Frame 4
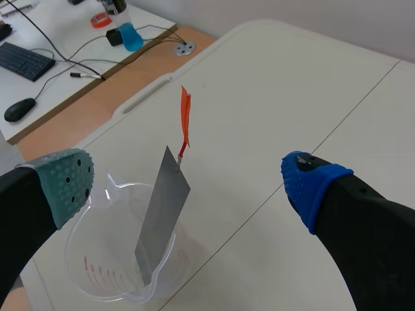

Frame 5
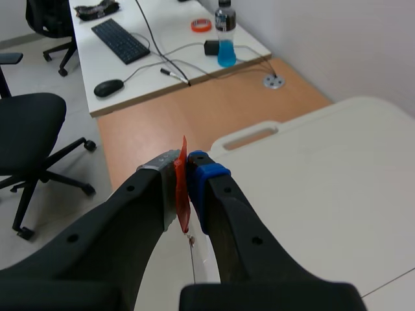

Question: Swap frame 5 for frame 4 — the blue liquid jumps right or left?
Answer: left

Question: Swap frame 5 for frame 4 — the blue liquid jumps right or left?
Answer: left

